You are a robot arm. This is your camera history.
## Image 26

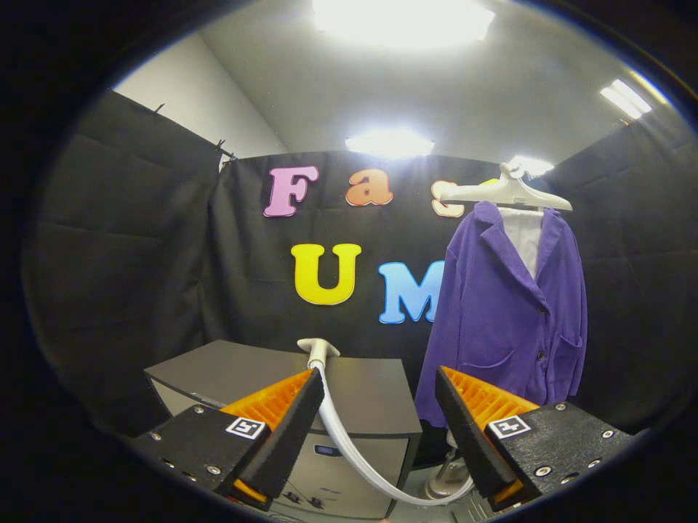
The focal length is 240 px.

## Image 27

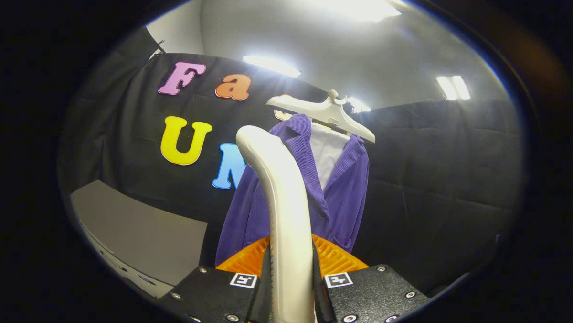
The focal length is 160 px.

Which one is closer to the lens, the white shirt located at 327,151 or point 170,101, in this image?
white shirt located at 327,151

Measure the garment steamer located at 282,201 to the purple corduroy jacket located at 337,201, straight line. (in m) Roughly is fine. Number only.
0.34

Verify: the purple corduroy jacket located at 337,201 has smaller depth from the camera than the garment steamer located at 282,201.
No.

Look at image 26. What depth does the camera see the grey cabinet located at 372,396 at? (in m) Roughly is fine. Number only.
0.36

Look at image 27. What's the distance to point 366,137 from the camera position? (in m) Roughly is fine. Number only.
0.48

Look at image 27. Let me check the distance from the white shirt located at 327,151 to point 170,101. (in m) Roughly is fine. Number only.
0.95

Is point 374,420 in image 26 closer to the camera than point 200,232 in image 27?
Yes.

